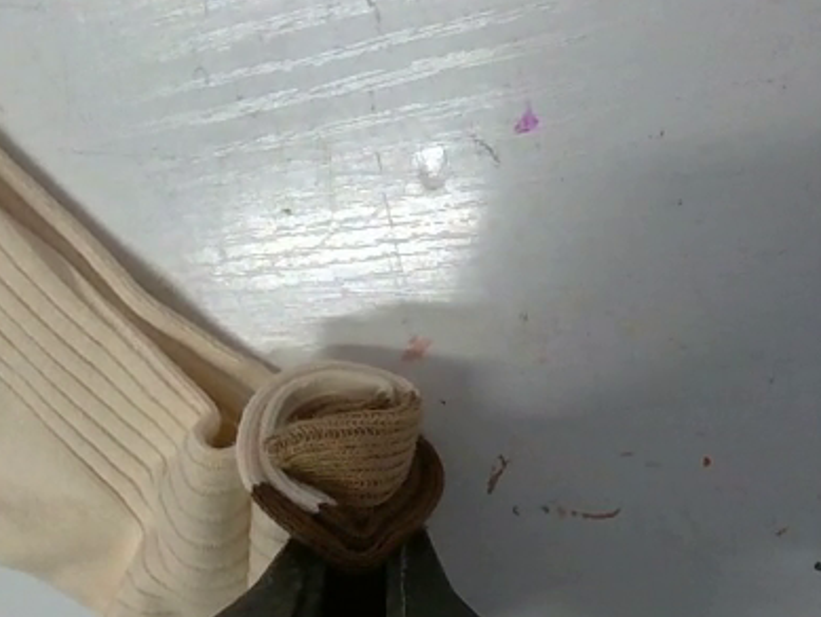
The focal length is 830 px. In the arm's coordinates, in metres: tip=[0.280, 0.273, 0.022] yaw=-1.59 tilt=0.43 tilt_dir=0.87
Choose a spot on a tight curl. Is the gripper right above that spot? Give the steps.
Tight curl: at (347, 470)
Where the gripper would land: (388, 496)
Offset right in the picture ~ 0.001 m
Offset up in the picture ~ 0.022 m
Picture right, in the arm's axes = (cos(yaw), sin(yaw)) = (cos(-1.59), sin(-1.59)) = (-0.019, -1.000)
Picture up, in the arm's axes = (-sin(yaw), cos(yaw)) = (1.000, -0.019)
Move = offset right * picture right + offset up * picture up = 0.001 * (-0.019, -1.000) + 0.022 * (1.000, -0.019) = (0.022, -0.001) m
New position = tip + move = (0.280, 0.273) + (0.022, -0.001) = (0.302, 0.272) m
Length of the move = sqrt(0.022**2 + (-0.001)**2) = 0.022 m
Lined up (within 0.02 m)? 0.022 >= 0.02, so no
